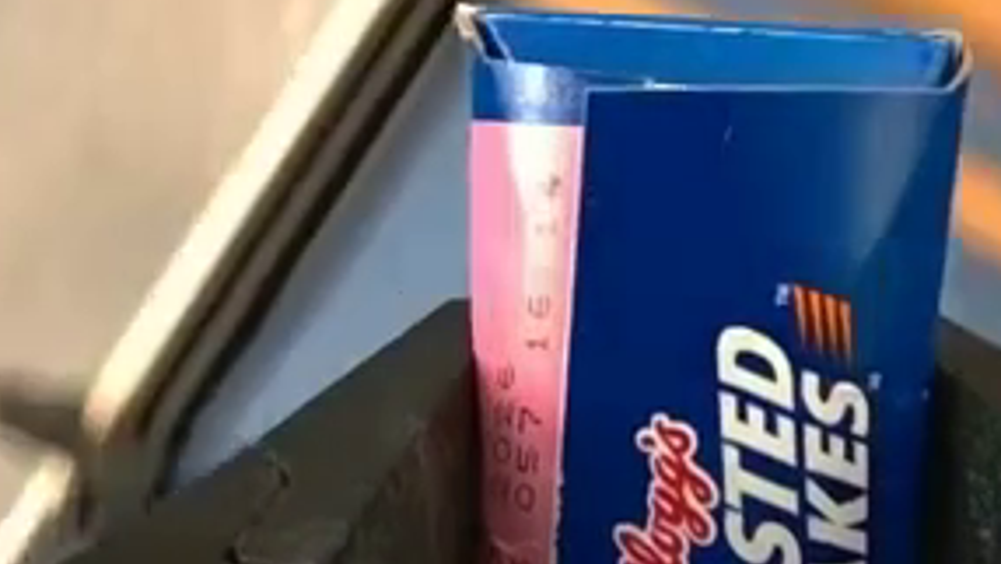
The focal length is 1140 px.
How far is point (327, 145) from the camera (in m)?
0.41
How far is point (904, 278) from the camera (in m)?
0.08
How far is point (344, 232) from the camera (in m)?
0.40
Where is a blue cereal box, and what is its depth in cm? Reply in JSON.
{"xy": [715, 159], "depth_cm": 8.3}
